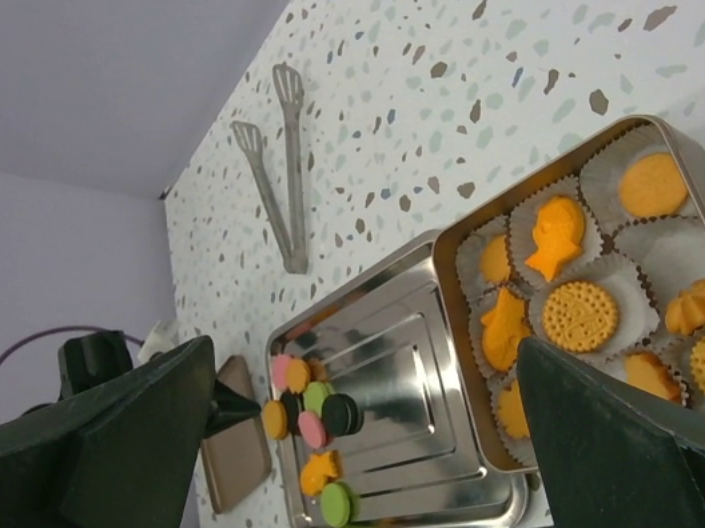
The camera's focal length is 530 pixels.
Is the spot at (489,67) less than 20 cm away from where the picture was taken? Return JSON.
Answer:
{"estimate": false}
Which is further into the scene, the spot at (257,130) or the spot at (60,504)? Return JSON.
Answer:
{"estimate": "spot at (257,130)"}
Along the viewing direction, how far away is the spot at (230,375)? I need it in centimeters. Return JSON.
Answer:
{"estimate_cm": 78.9}
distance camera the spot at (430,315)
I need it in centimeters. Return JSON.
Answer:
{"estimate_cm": 48.1}
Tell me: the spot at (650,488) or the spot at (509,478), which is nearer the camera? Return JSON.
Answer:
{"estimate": "spot at (650,488)"}
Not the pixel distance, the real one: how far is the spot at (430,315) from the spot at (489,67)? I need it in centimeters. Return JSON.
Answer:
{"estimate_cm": 22.3}
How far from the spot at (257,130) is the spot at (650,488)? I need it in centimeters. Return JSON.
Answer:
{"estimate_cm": 77.4}
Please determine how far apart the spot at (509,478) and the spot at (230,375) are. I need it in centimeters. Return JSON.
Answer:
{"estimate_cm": 49.7}
